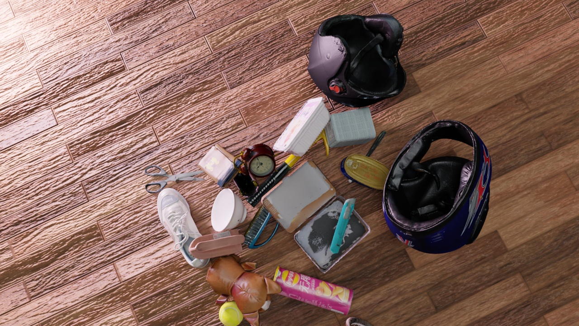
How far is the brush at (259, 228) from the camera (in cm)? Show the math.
Edge pixels: (270, 213), (249, 248)
Physical size across the line of sight ≈ 11.3 cm
Size in the image = √((270 - 249)² + (248 - 213)²) = 41 px
Focal length ≈ 420 px
Distance from the camera = focal length · physical size / size in the image = 420 · 11.3 / 41 = 115.8 cm
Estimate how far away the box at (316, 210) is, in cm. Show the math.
Edge pixels: (284, 178), (348, 252)
Physical size across the line of sight ≈ 26.1 cm
Size in the image = √((348 - 284)² + (252 - 178)²) = 98 px
Distance from the camera = focal length · physical size / size in the image = 420 · 26.1 / 98 = 111.9 cm
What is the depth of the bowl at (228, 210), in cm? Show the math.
Edge pixels: (228, 188), (228, 229)
Physical size across the line of sight ≈ 11.4 cm
Size in the image = 229 - 188 = 41 px
Distance from the camera = focal length · physical size / size in the image = 420 · 11.4 / 41 = 116.8 cm
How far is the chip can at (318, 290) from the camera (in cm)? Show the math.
Edge pixels: (273, 277), (351, 303)
Physical size across the line of sight ≈ 21.8 cm
Size in the image = √((351 - 273)² + (303 - 277)²) = 82 px
Distance from the camera = focal length · physical size / size in the image = 420 · 21.8 / 82 = 111.7 cm
